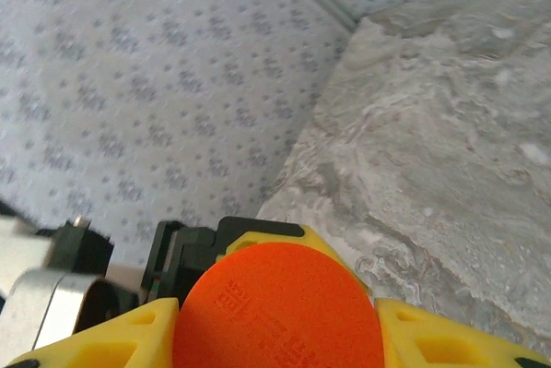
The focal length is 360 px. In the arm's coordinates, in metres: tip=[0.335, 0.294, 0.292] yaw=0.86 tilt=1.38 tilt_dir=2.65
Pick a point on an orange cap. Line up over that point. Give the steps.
Orange cap: at (277, 326)
Going straight down, the gripper lands at: (276, 319)
Offset right in the image: about 0.011 m
Offset up in the image: about -0.009 m
Image right, in the arm's axes = (cos(yaw), sin(yaw)) = (cos(0.86), sin(0.86)) = (0.652, 0.758)
Image up, in the arm's axes = (-sin(yaw), cos(yaw)) = (-0.758, 0.652)
Move = offset right * image right + offset up * image up = 0.011 * (0.652, 0.758) + (-0.009) * (-0.758, 0.652) = (0.014, 0.002) m
Goal = tip + move = (0.335, 0.294) + (0.014, 0.002) = (0.349, 0.296) m
Length of the move = sqrt(0.014^2 + 0.002^2) = 0.014 m
Lined up before moving (within 0.02 m)? 0.014 < 0.02, so yes
